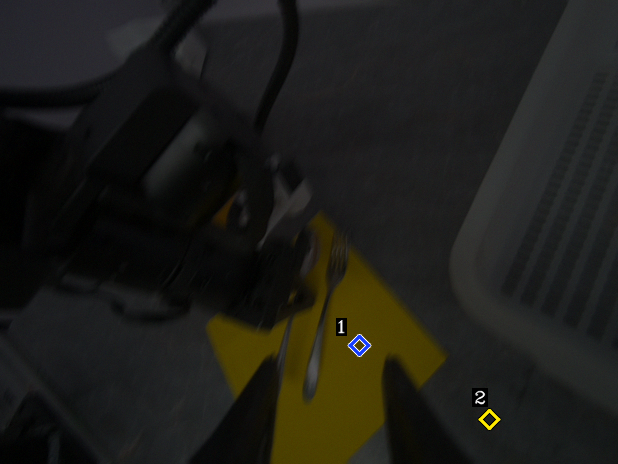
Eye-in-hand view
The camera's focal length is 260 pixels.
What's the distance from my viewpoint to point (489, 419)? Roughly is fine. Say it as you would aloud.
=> two hundred eight millimetres
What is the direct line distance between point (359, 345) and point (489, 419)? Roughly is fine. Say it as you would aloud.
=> one hundred eighteen millimetres
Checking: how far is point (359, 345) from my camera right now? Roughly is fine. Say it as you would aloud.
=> two hundred sixty-five millimetres
